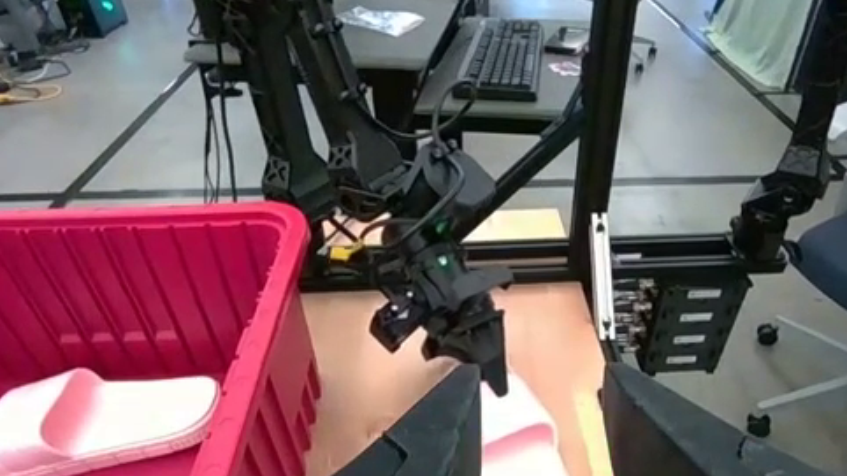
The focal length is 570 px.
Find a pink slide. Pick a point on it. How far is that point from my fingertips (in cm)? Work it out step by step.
Where the fingertips would meet: pixel (542, 383), depth: about 11.0 cm
Pink slide: pixel (76, 424), depth: about 51.6 cm
Ahead = object depth - fingertip depth = 51.6 - 11.0 = 40.6 cm
Right of the fingertips: about -38.9 cm
Down from the fingertips: about 11.0 cm
Distance = sqrt(ahead^2 + right^2 + down^2) = sqrt(40.6^2 + (-38.9)^2 + 11.0^2) = 57.3 cm
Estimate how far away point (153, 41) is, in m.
4.51
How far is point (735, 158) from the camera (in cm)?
303.2
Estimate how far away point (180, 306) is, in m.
0.55
